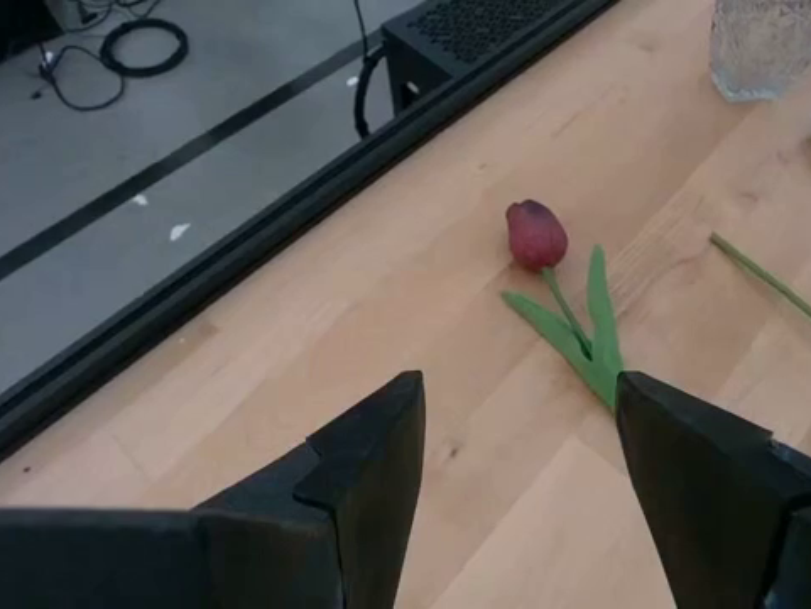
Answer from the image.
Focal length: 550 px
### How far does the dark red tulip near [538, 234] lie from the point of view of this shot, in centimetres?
32.0 cm

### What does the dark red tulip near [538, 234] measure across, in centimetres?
3.3 cm

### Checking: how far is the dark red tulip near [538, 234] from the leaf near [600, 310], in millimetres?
57 mm

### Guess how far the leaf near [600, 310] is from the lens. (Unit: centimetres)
31.4 cm

